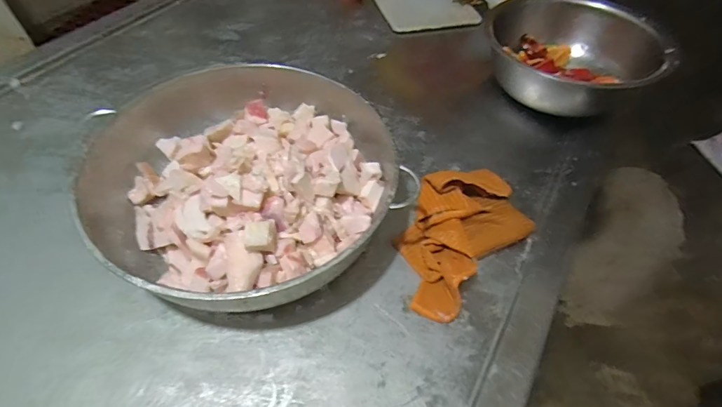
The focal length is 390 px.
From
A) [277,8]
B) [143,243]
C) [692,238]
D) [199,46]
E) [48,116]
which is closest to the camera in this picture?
[143,243]

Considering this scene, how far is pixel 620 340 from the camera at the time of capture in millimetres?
1313

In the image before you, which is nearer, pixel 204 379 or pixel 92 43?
pixel 204 379

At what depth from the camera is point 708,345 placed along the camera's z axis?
1246 millimetres

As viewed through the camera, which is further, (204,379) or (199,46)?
(199,46)

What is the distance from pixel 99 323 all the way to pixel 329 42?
0.677 m

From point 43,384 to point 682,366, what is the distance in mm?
1640

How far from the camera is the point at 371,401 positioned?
463 millimetres

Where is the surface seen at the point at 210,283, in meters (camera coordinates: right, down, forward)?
(-0.184, 0.097, 0.481)

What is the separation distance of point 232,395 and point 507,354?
33.3 centimetres

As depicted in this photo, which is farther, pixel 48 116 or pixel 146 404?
pixel 48 116

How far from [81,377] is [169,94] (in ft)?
1.307

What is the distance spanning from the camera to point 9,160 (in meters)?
0.634

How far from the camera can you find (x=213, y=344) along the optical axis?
483mm

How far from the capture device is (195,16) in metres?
0.890

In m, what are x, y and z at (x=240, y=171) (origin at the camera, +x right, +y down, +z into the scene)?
(-0.153, -0.041, 0.502)

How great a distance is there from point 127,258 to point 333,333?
0.287m

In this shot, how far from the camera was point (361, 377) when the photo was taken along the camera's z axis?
1.565 ft

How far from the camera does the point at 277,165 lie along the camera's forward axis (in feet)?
1.730

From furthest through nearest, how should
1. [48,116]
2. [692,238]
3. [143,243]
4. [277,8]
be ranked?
[692,238] → [277,8] → [48,116] → [143,243]

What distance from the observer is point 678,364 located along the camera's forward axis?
126.3 centimetres

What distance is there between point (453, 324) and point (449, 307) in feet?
0.071

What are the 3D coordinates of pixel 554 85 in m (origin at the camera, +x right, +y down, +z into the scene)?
(0.349, -0.213, 0.710)
